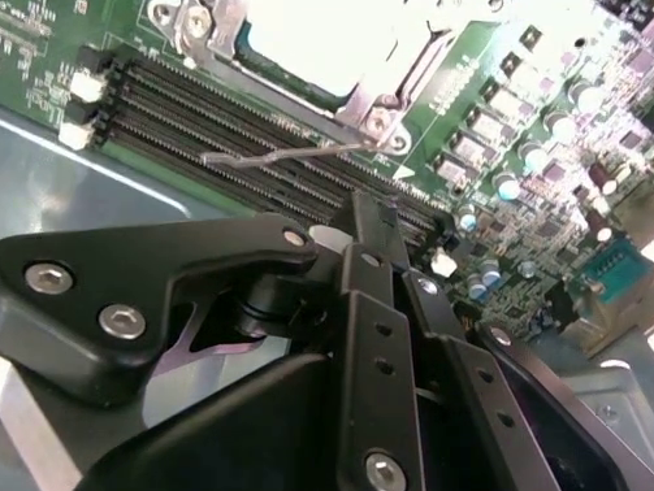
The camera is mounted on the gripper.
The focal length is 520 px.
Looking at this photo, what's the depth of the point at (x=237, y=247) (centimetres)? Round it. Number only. 10
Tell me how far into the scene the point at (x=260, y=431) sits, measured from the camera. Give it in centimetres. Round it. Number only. 7
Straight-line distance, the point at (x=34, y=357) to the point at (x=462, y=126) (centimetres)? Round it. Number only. 16
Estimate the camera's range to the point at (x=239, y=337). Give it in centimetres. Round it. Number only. 11
